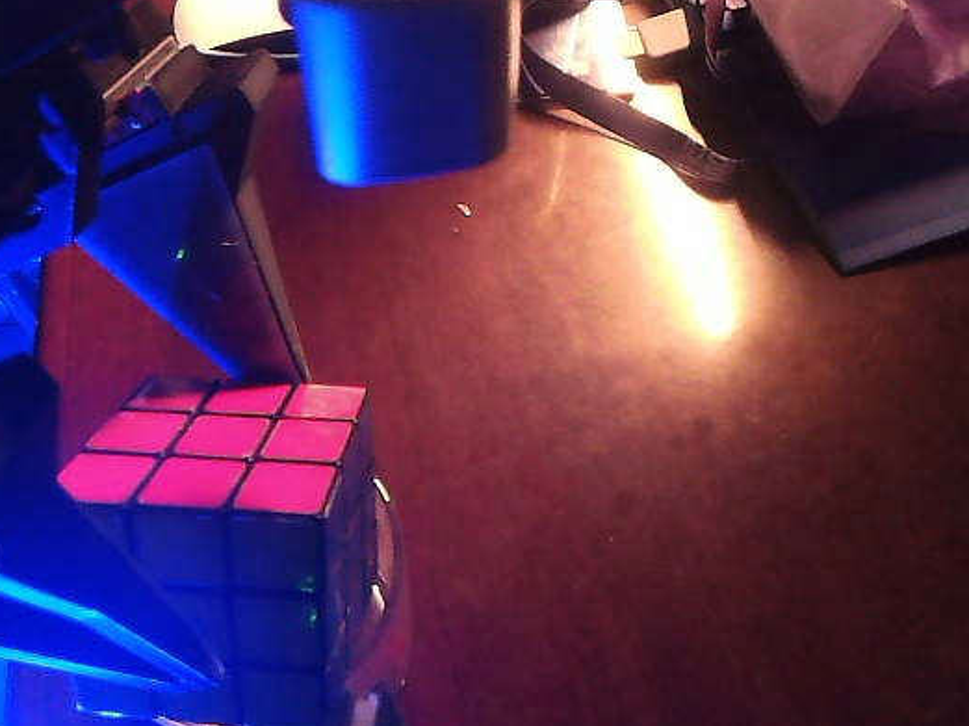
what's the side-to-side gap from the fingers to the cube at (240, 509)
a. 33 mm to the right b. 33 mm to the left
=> b. 33 mm to the left
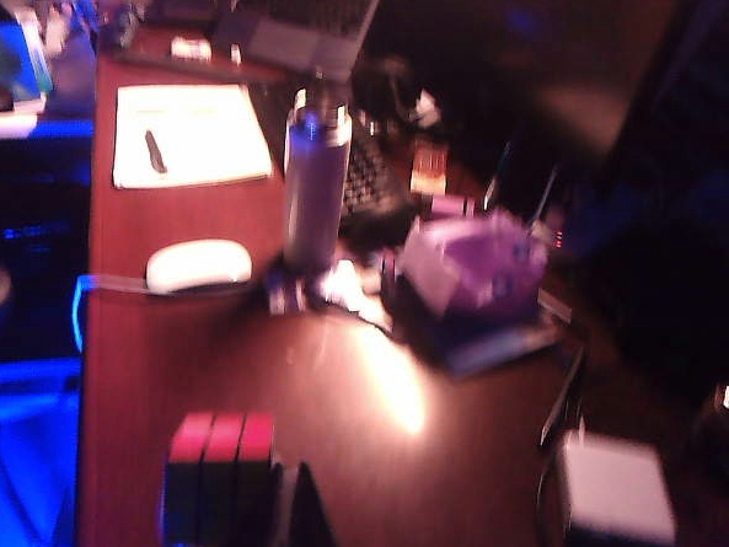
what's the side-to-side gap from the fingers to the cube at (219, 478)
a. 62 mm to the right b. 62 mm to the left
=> b. 62 mm to the left
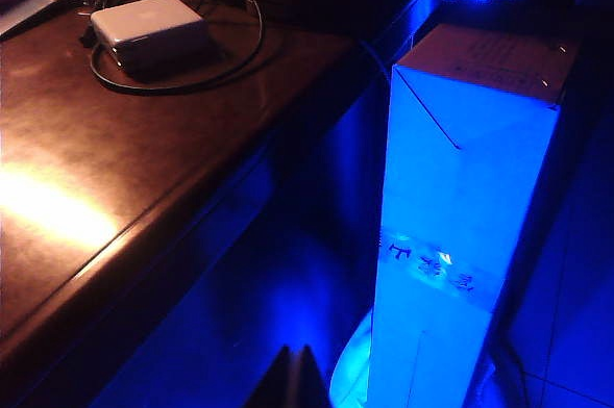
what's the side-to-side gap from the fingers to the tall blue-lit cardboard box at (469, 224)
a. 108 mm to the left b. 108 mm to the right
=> b. 108 mm to the right
